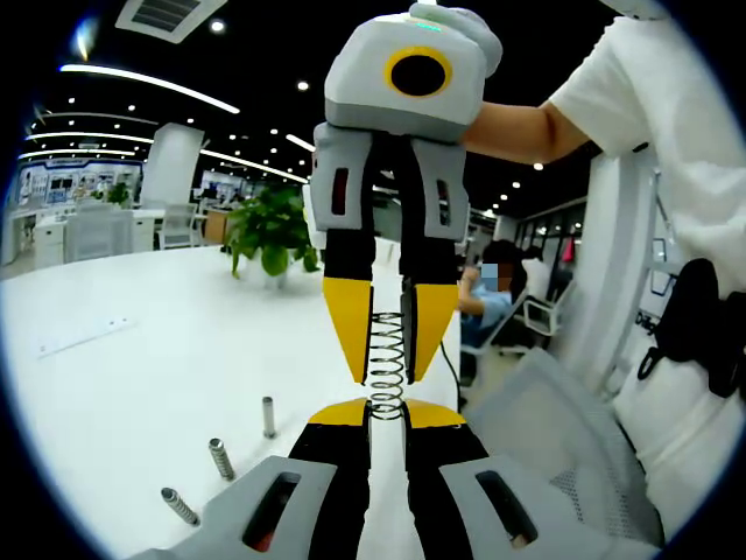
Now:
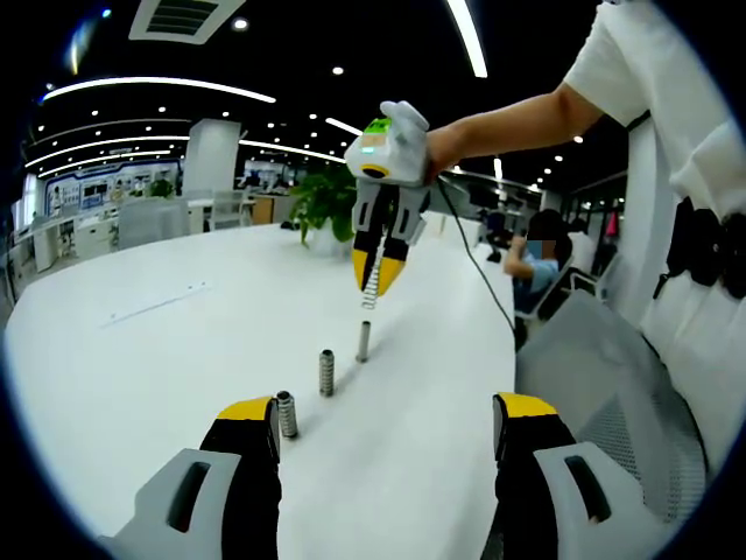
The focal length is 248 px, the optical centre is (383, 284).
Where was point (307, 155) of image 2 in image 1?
[265, 171]
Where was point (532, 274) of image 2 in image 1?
[482, 310]
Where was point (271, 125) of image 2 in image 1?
[232, 137]
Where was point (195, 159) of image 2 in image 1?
[155, 165]
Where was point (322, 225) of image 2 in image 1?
[253, 256]
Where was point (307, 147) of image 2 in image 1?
[266, 163]
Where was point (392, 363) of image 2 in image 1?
hidden
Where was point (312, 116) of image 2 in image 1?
[274, 131]
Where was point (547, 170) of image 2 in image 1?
[503, 197]
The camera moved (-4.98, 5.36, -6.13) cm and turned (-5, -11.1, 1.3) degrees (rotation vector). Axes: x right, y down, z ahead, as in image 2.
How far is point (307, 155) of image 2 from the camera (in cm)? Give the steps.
Match in image 1: (265, 171)
Lens distortion: too large to triangulate
Estimated depth ≈ 558.4 cm
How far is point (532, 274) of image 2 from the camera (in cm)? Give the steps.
Match in image 1: (482, 310)
Lens distortion: too large to triangulate
Estimated depth ≈ 94.1 cm
